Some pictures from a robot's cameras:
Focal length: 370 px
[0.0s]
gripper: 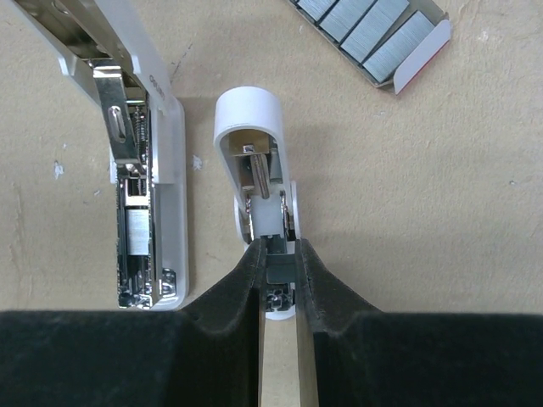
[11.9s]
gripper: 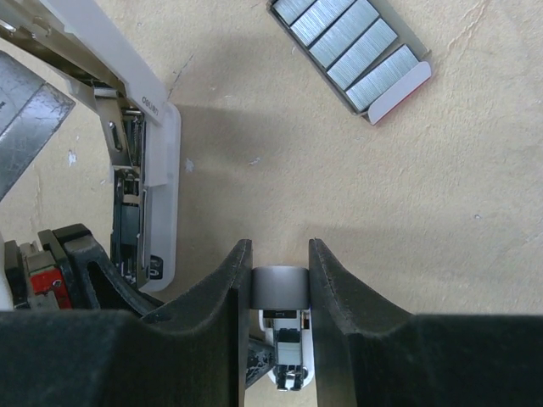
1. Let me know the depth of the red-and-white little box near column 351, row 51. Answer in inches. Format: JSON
{"value_in": 6.9}
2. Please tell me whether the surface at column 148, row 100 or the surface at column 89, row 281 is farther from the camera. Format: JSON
{"value": "surface at column 148, row 100"}
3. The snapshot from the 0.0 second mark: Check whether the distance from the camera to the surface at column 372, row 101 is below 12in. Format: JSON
{"value": true}
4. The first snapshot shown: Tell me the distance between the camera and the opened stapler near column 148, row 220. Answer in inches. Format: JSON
{"value_in": 6.3}
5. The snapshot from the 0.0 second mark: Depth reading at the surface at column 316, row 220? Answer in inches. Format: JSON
{"value_in": 7.1}
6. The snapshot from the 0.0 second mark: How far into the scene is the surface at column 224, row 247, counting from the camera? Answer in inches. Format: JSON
{"value_in": 7.3}
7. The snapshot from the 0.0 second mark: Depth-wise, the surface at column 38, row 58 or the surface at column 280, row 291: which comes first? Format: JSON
{"value": "surface at column 280, row 291"}
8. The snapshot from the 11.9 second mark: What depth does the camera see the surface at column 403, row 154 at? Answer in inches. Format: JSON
{"value_in": 7.2}
